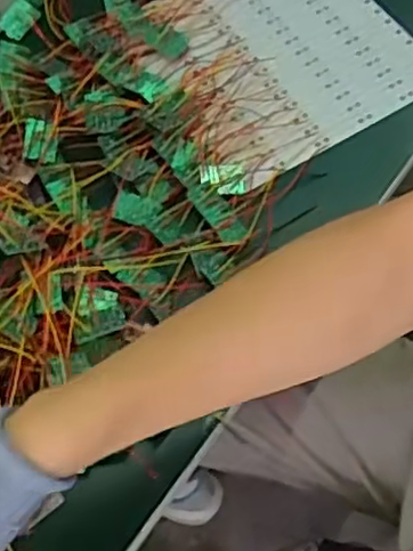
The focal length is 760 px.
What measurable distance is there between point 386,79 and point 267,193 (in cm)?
17.0

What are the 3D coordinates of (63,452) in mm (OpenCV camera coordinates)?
(-70, 86, 378)

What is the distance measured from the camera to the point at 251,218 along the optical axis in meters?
0.60

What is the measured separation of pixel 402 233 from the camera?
418 mm

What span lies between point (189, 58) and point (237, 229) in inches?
7.54

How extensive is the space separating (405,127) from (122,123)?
0.817 feet

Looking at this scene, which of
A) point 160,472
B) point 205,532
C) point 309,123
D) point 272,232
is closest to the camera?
point 160,472

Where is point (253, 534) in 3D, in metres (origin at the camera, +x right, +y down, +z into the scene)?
(0.074, 0.399, 1.191)

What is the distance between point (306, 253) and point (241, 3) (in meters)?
0.40

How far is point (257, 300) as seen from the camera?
1.313 ft

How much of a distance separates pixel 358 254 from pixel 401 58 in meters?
0.35

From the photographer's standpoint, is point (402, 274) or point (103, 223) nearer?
point (402, 274)

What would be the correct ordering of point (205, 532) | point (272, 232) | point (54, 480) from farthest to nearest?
point (205, 532), point (272, 232), point (54, 480)

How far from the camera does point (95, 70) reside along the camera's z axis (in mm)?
670

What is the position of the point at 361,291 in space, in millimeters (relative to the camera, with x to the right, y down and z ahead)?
(84, 8, 410)

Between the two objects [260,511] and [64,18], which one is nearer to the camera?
[64,18]

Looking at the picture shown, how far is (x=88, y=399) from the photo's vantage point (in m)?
0.38

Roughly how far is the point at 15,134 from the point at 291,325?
1.102 ft

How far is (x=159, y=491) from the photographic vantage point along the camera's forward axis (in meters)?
0.51

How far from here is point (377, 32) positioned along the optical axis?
2.306 ft

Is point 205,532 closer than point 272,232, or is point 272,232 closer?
point 272,232

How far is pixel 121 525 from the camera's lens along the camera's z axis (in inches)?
20.19

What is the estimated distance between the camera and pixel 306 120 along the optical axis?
0.66 metres
